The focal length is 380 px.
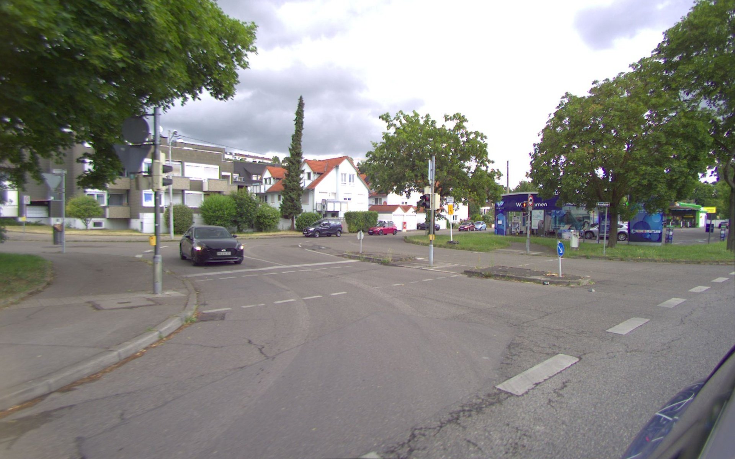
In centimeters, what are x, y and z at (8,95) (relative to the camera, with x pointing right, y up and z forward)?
(-515, 181, 552)

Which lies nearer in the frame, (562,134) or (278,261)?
(278,261)

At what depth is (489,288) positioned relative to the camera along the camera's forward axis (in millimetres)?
9497

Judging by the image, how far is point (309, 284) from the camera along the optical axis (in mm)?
9985

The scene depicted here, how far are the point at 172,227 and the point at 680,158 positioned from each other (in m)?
32.6

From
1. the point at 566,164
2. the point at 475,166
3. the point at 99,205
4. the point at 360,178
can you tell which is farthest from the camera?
the point at 360,178

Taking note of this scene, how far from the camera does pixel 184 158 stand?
3797cm

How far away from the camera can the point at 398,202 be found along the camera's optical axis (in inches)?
2623

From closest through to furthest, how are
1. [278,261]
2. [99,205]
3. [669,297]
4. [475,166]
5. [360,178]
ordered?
[669,297], [278,261], [475,166], [99,205], [360,178]

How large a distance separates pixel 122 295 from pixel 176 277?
10.1 feet

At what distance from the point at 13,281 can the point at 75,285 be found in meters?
1.17

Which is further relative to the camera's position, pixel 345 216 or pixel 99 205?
pixel 345 216

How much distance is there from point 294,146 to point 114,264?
31843 mm

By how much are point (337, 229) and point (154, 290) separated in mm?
30851

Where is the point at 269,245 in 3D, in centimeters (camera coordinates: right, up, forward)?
(-606, -127, 2473)

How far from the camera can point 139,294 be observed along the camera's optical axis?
7.97m

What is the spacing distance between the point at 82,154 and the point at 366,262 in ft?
32.9

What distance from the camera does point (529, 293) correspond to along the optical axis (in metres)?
8.84

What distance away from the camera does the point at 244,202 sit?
122 ft

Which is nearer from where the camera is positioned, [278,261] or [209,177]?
[278,261]

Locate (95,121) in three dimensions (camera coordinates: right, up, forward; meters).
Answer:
(-6.67, 2.49, 9.48)

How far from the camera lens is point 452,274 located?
1235 centimetres

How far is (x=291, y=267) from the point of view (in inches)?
532
